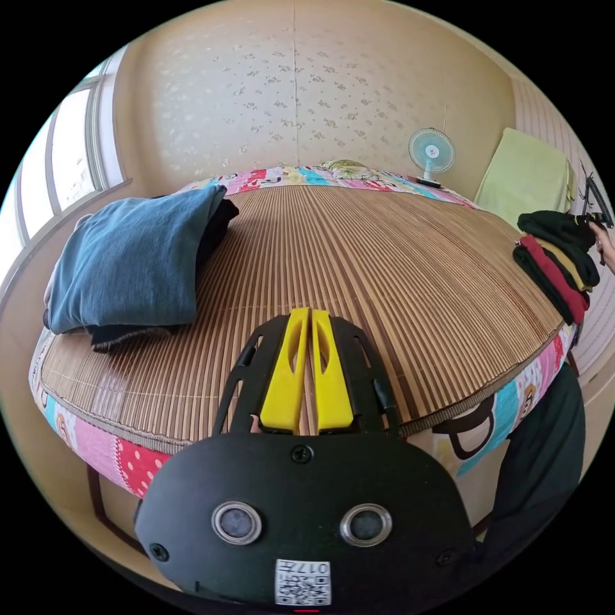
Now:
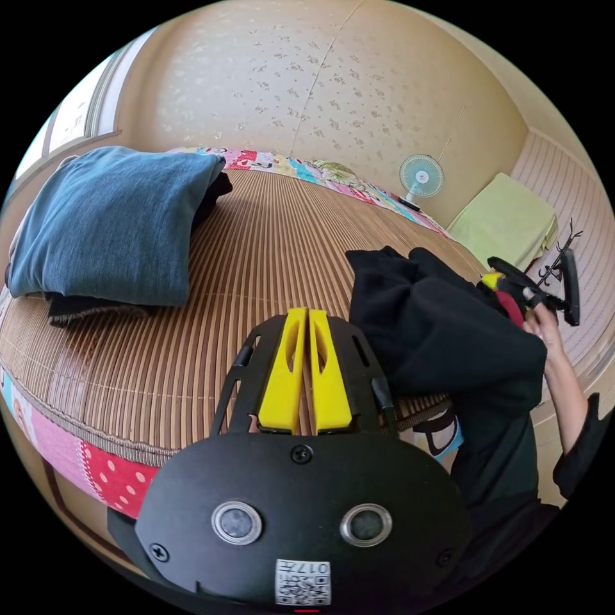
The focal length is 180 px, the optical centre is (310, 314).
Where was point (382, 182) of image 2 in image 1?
[396, 166]
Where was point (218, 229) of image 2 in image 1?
[230, 251]
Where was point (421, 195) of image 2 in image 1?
[437, 170]
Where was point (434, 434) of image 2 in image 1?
[460, 435]
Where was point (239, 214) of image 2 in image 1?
[248, 232]
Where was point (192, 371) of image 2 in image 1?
[203, 375]
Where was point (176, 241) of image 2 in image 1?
[182, 270]
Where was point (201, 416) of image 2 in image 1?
[207, 413]
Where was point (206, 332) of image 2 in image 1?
[216, 342]
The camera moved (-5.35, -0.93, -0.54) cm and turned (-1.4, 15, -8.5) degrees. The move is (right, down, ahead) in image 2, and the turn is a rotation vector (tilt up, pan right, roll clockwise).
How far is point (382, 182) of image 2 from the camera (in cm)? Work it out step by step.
Match in image 1: (396, 166)
Lens distortion: too large to triangulate
Depth ~ 144.5 cm
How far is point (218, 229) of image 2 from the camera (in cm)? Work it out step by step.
Match in image 1: (230, 251)
Lens distortion: too large to triangulate
Depth ~ 27.7 cm
